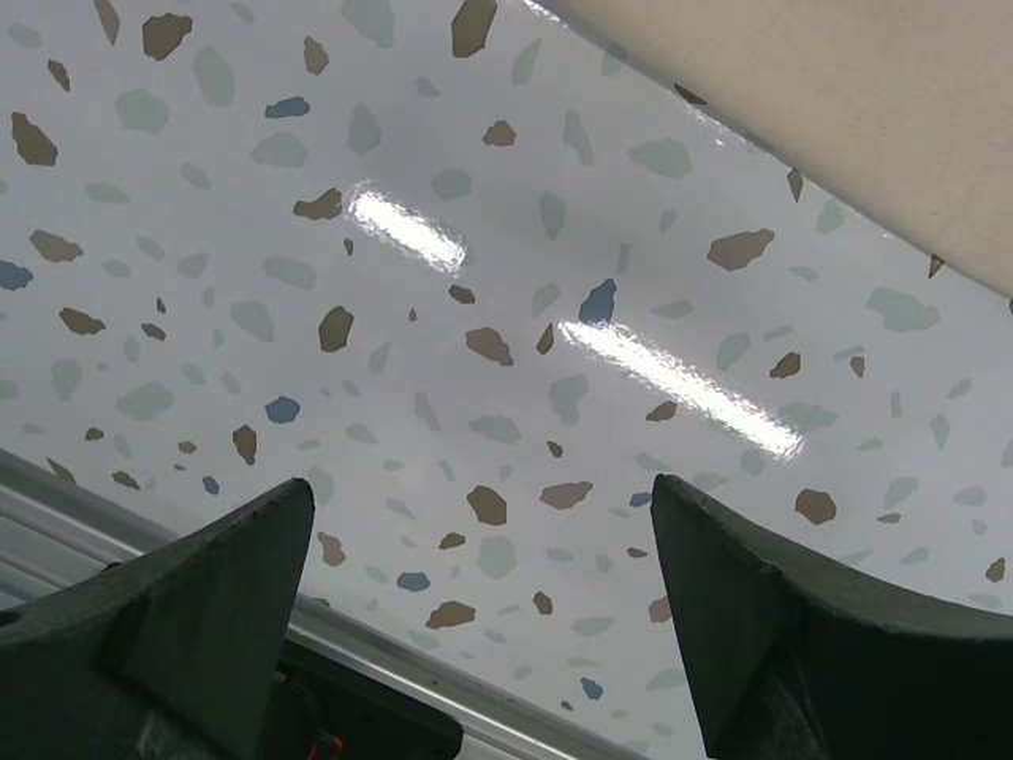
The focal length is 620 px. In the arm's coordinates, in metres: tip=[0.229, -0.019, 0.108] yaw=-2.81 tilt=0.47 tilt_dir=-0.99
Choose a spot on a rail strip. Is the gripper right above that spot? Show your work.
Rail strip: pixel (412, 673)
Spot straight below the gripper: (523, 352)
Offset right in the image ≈ -0.055 m
Offset up in the image ≈ -0.175 m
Image right, in the arm's axes = (cos(yaw), sin(yaw)) = (cos(-2.81), sin(-2.81)) = (-0.946, -0.326)
Image up, in the arm's axes = (-sin(yaw), cos(yaw)) = (0.326, -0.946)
Move = offset right × image right + offset up × image up = -0.055 × (-0.946, -0.326) + (-0.175) × (0.326, -0.946) = (-0.005, 0.183) m
Goal = tip + move = (0.229, -0.019) + (-0.005, 0.183) = (0.224, 0.164) m
Distance to move = √((-0.005)² + 0.183²) = 0.183 m
Lined up (within 0.02 m)? 0.183 ≥ 0.02, so no
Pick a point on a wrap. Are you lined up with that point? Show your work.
Wrap: pixel (855, 95)
Spot straight below the gripper: (523, 352)
Offset right in the image ≈ 0.104 m
Offset up in the image ≈ 0.091 m
Image right, in the arm's axes = (cos(yaw), sin(yaw)) = (cos(-2.81), sin(-2.81)) = (-0.946, -0.326)
Image up, in the arm's axes = (-sin(yaw), cos(yaw)) = (0.326, -0.946)
Move = offset right × image right + offset up × image up = 0.104 × (-0.946, -0.326) + 0.091 × (0.326, -0.946) = (-0.069, -0.120) m
Goal = tip + move = (0.229, -0.019) + (-0.069, -0.120) = (0.160, -0.139) m
Distance to move = √((-0.069)² + (-0.120)²) = 0.138 m
Lined up (within 0.02 m)? 0.138 ≥ 0.02, so no
